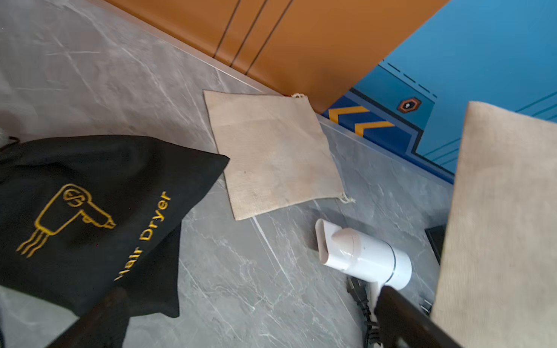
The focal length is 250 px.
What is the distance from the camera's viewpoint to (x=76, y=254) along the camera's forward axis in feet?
0.669

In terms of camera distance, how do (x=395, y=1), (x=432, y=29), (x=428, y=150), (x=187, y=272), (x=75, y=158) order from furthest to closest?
(x=428, y=150) > (x=432, y=29) > (x=395, y=1) > (x=187, y=272) > (x=75, y=158)

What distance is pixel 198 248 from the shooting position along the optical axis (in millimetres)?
327

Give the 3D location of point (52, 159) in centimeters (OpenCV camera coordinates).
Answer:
(-21.6, -1.3, 22.1)

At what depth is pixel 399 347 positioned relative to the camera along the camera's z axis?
91 mm

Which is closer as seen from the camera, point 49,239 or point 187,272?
point 49,239

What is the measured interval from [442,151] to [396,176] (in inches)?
6.59

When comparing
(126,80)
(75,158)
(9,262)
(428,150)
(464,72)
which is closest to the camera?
(9,262)

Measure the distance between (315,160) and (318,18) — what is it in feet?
0.766

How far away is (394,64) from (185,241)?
0.468 meters

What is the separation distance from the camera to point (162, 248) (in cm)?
28.7

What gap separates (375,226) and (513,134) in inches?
13.74

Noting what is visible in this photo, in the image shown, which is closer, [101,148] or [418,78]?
[101,148]

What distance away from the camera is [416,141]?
0.683 meters

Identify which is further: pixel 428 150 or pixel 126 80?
pixel 428 150

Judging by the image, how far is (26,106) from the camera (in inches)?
10.64

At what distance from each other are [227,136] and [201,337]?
0.261 meters

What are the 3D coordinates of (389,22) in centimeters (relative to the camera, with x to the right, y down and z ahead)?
(18.1, -23.6, 42.4)

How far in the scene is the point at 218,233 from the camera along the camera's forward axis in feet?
1.145

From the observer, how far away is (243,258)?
0.357m

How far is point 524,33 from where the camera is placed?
17.23 inches

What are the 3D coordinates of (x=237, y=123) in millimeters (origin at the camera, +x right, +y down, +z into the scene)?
(-74, -84, 432)

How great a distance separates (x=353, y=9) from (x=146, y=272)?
456 millimetres
